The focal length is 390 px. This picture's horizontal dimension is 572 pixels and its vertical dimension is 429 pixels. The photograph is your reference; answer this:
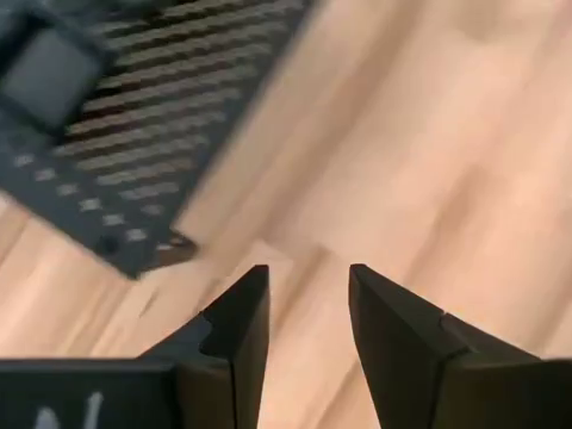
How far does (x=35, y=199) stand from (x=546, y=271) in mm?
407

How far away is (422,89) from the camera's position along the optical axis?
363 mm

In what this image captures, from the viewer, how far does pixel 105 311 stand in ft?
1.10

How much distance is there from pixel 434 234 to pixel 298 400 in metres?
0.19

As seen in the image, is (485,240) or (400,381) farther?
(485,240)

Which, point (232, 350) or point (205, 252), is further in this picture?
point (205, 252)

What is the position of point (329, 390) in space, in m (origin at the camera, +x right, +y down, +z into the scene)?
(0.038, 0.155, 0.337)

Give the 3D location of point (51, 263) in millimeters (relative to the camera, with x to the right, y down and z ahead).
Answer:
(-210, 44, 338)

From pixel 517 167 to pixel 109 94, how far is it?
347 millimetres

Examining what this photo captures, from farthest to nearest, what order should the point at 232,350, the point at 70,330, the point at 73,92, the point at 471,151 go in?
the point at 471,151 > the point at 70,330 > the point at 73,92 > the point at 232,350

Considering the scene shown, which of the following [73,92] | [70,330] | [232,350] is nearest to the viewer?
[232,350]

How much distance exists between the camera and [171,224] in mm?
211

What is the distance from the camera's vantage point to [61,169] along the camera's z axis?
0.21m

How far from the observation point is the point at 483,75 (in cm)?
36.6

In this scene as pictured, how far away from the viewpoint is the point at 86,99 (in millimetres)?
210

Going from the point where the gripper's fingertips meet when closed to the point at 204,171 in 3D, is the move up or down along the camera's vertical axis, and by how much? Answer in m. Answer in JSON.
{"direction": "up", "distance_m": 0.044}

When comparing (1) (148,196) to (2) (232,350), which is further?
(1) (148,196)

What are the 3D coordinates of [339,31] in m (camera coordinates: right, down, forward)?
(0.050, -0.173, 0.365)

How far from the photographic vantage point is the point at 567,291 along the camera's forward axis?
353mm

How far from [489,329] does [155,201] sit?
309 millimetres

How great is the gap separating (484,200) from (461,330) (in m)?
0.33

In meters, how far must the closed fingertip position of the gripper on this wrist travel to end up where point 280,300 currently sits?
0.24

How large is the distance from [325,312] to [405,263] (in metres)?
0.08

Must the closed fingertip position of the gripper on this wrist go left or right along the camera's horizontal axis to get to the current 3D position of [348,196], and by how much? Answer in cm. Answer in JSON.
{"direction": "right", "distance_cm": 4.9}

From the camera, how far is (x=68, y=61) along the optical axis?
8.15 inches

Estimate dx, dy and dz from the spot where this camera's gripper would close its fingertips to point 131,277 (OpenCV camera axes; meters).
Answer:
(-0.092, 0.014, 0.098)

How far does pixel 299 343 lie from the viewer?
1.114ft
